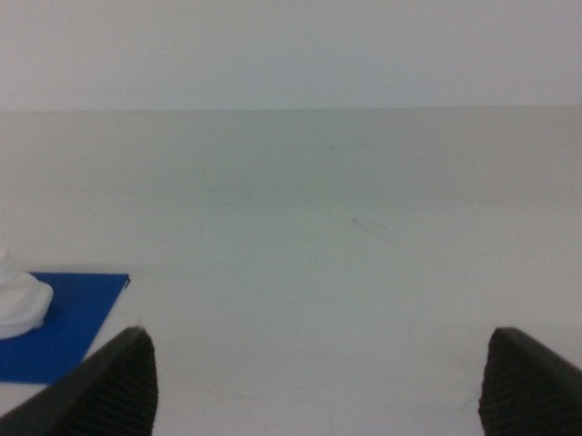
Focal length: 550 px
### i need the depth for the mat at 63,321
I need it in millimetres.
371 mm

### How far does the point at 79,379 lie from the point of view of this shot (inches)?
3.5 in

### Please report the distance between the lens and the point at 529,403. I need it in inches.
3.8 in

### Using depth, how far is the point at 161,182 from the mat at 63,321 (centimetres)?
17.9 cm

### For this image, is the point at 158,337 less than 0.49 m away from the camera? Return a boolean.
true

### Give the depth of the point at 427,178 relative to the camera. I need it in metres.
0.489 m

